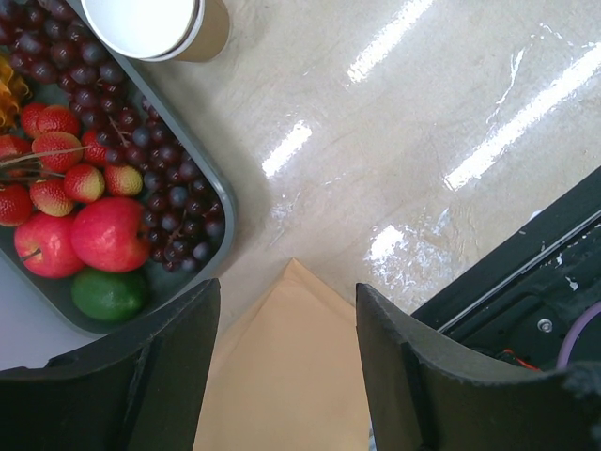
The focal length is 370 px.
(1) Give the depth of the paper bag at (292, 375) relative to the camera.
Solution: About 25.2 cm
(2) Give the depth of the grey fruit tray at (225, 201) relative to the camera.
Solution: About 32.9 cm
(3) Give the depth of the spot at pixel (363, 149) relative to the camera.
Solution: About 35.8 cm
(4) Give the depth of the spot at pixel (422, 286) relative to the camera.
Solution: About 38.4 cm
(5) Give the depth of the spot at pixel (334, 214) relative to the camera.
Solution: About 38.0 cm
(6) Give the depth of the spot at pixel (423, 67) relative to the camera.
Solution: About 32.9 cm
